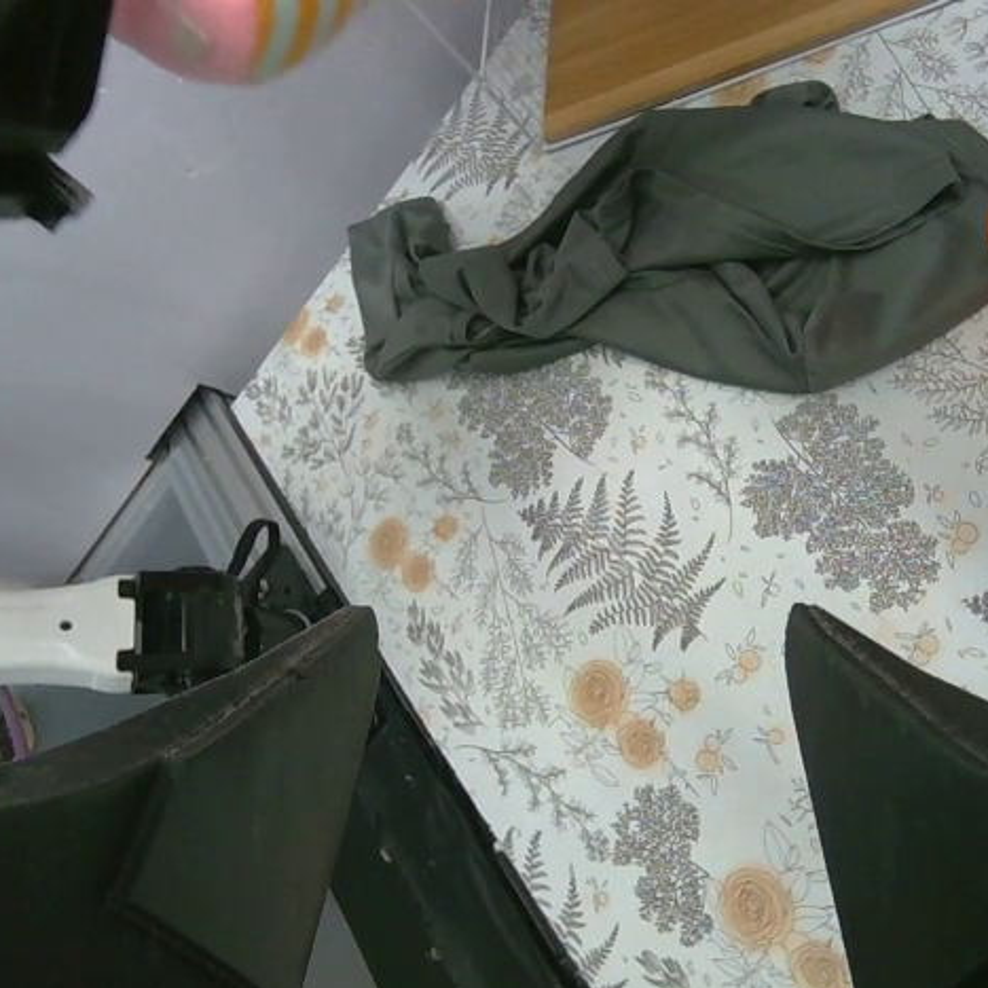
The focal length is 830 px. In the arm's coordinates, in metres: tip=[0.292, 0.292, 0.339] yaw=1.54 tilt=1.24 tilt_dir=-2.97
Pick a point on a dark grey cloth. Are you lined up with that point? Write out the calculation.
Dark grey cloth: at (788, 242)
Where the gripper would land, going straight down: (913, 726)
Error right in the image ≈ -0.033 m
Error up in the image ≈ 0.273 m
Image right, in the arm's axes = (cos(yaw), sin(yaw)) = (cos(1.54), sin(1.54)) = (0.031, 1.000)
Image up, in the arm's axes = (-sin(yaw), cos(yaw)) = (-1.000, 0.031)
Move = error right × image right + error up × image up = -0.033 × (0.031, 1.000) + 0.273 × (-1.000, 0.031) = (-0.274, -0.025) m
Target = tip + move = (0.292, 0.292) + (-0.274, -0.025) = (0.018, 0.267) m
Length of the move = √((-0.274)² + (-0.025)²) = 0.275 m
Lined up (within 0.02 m)? 0.275 ≥ 0.02, so no
